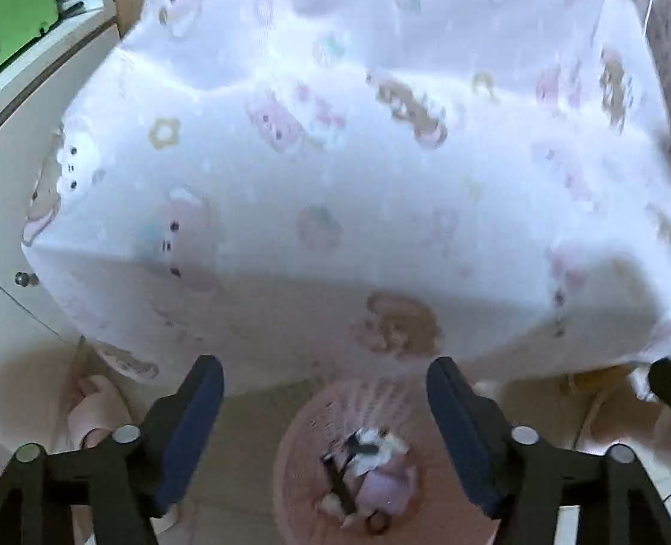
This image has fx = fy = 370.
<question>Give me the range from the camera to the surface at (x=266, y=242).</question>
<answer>Maybe 6.9 in.</answer>
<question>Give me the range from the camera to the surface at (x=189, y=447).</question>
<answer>Maybe 3.1 in.</answer>
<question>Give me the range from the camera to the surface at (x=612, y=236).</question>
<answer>Maybe 7.8 in.</answer>
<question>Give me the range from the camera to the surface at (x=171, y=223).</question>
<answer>Maybe 6.9 in.</answer>
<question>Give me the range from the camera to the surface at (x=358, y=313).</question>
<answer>Maybe 7.3 in.</answer>
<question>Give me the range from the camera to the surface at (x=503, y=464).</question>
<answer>Maybe 2.6 in.</answer>
